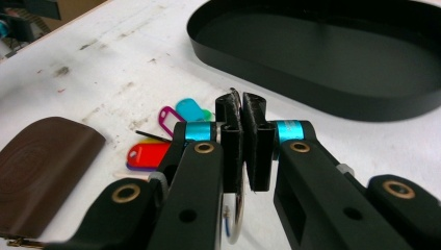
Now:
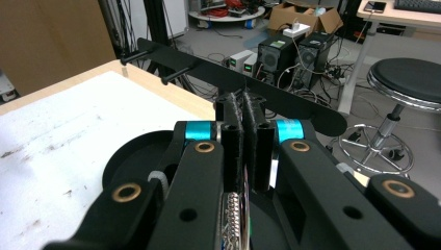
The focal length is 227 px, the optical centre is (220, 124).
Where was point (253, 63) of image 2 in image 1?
out of view
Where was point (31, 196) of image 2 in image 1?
[118, 68]
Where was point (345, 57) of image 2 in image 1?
out of view
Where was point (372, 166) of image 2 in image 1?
out of view
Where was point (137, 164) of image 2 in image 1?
[217, 28]
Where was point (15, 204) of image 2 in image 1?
[105, 76]
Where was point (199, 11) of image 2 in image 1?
out of view
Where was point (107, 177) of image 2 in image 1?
[191, 35]
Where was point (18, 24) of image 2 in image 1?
out of view
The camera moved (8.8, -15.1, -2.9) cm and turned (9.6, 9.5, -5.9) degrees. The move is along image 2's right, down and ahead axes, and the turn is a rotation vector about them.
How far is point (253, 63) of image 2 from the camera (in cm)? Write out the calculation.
Same point in image 1: out of view, so can't triangulate
Estimated depth ≈ 167.8 cm
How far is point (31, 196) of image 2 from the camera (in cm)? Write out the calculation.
Same point in image 1: (118, 68)
Lens distortion: small
Corrected for the turn = (118, 68) rotated by (-9.6, -9.5, 5.9) degrees = (78, 91)
Parallax in y = 91 − 196 = -105 px
Pixels from centre = 91 − 124 = -33 px
Depth = (focal length × move down − pixels from centre × move ahead) ÷ parallax = (227 × (-15.1) − (-33) × (-2.9)) ÷ (-105) = (-3427.7 − 95.7) ÷ (-105) = -3523.4 ÷ (-105) = 33.6 cm
